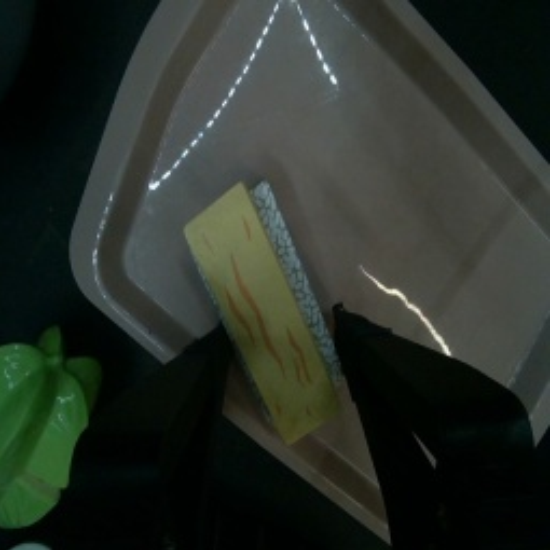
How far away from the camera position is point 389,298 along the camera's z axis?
0.17 meters

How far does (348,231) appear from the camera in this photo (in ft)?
0.55

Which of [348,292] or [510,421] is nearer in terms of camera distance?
[510,421]

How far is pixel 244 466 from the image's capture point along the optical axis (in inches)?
7.11

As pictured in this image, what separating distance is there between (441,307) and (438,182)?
1.89 inches

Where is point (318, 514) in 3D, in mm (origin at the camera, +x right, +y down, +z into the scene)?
(24, 100, 186)

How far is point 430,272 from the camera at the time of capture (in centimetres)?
17.2

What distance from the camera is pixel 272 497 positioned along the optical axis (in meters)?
0.18

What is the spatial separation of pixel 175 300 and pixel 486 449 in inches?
5.30

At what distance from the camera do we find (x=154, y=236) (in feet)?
0.53

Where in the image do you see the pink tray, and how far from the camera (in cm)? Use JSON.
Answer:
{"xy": [397, 162], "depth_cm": 16.4}

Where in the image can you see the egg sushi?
(262, 298)

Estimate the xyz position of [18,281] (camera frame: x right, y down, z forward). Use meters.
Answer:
(-0.124, 0.002, 0.162)

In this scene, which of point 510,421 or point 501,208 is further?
point 501,208

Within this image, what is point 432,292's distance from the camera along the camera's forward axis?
0.17 meters

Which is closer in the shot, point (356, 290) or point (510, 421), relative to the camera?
point (510, 421)

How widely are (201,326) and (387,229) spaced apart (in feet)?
0.33

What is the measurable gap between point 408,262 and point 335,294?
0.04 meters

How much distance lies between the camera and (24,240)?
0.526ft
